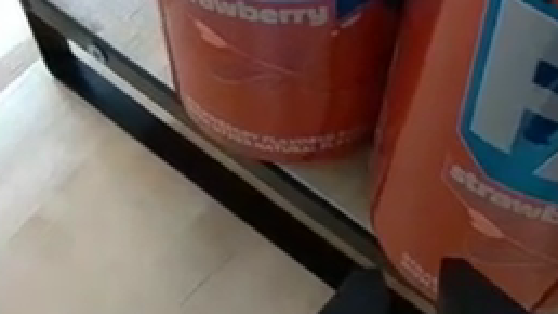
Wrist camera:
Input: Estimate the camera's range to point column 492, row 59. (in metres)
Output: Approx. 0.095 metres.
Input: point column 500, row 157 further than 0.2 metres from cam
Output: No.
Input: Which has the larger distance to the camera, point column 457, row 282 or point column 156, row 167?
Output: Point column 156, row 167.
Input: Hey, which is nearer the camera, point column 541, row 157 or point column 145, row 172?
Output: Point column 541, row 157.
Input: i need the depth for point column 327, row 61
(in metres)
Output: Approx. 0.142 metres.
